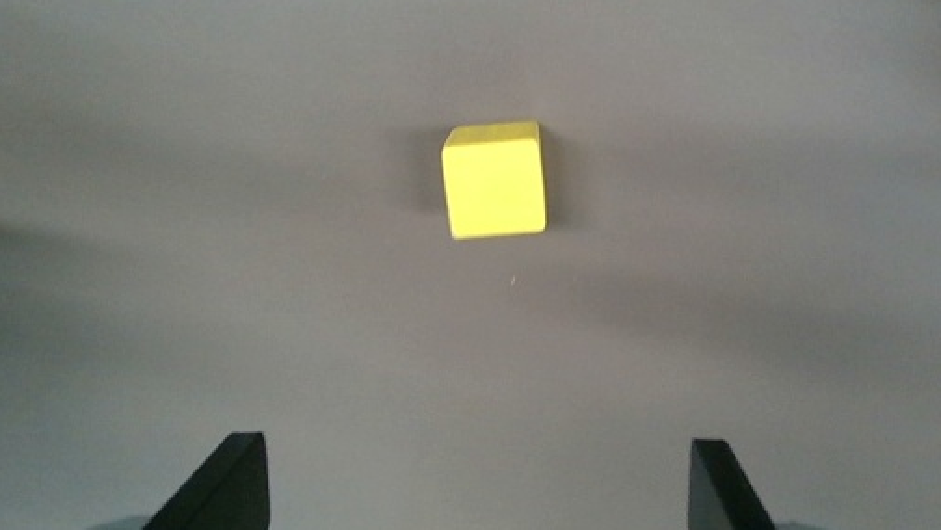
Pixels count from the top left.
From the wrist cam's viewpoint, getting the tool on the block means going up.
